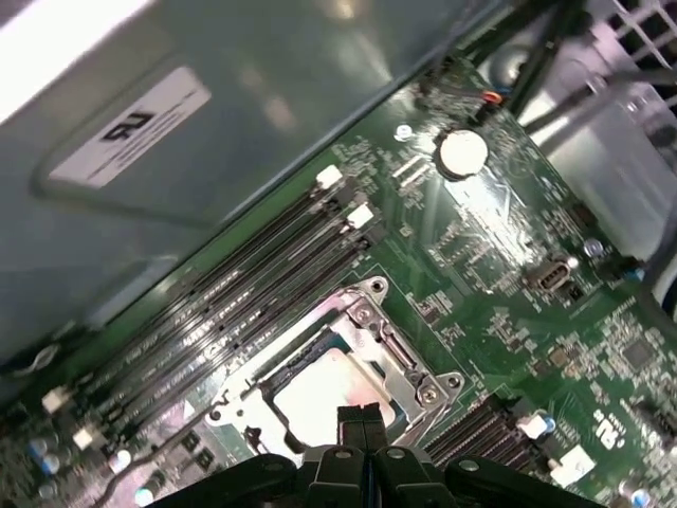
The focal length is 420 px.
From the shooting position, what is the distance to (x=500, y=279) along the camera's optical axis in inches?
7.48

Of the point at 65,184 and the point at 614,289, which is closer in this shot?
the point at 65,184

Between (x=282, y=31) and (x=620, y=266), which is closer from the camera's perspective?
(x=282, y=31)

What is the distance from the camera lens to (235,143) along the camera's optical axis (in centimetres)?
11.8

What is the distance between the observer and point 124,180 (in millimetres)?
91

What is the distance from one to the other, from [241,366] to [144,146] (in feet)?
0.413

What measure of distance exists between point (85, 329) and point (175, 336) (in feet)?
0.134

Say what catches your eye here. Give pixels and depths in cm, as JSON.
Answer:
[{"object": "cover", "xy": [394, 354], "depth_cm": 18.5}, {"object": "cpu", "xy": [318, 396], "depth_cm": 18.2}]

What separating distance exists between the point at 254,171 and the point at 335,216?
4.3 centimetres

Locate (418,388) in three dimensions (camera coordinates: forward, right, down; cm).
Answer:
(18.5, 3.6, 5.8)

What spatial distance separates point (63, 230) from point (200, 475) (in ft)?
0.450

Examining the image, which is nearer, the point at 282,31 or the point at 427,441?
the point at 282,31

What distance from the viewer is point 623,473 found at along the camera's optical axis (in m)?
0.192

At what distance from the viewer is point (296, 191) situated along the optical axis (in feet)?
0.611

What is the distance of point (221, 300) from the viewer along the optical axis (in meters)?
0.187

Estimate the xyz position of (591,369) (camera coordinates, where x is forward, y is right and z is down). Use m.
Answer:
(0.191, 0.117, 0.051)

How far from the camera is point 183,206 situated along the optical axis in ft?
0.438

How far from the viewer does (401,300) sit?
0.623ft
